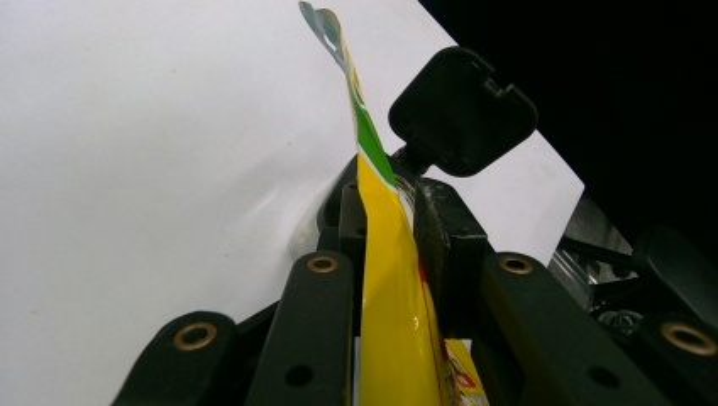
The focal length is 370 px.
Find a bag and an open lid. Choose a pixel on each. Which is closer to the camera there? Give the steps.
Bag: pixel (390, 279), depth ≈ 8.4 cm
Open lid: pixel (461, 109), depth ≈ 21.9 cm
Comparison: 8.4 < 21.9
Closer to the camera: bag
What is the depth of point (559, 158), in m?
0.470
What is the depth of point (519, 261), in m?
0.075
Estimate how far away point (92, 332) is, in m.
0.215
